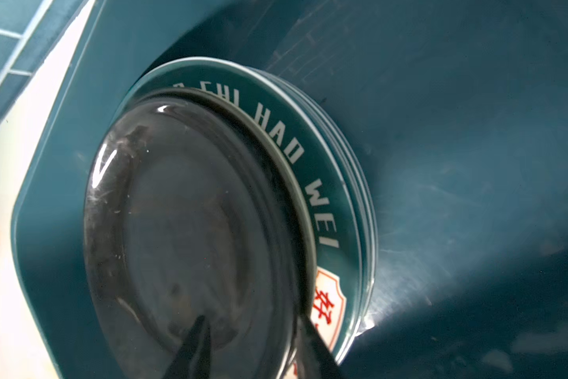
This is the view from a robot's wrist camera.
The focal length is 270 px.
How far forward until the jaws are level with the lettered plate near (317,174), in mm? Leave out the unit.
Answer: 38
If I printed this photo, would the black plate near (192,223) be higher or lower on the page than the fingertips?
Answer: higher
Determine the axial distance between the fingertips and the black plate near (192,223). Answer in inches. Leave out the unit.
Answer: 1.4
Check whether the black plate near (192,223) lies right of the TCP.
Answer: no
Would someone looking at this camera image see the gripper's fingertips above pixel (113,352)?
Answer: yes
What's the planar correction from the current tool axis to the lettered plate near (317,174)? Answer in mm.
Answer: 31 to the right, 38 up
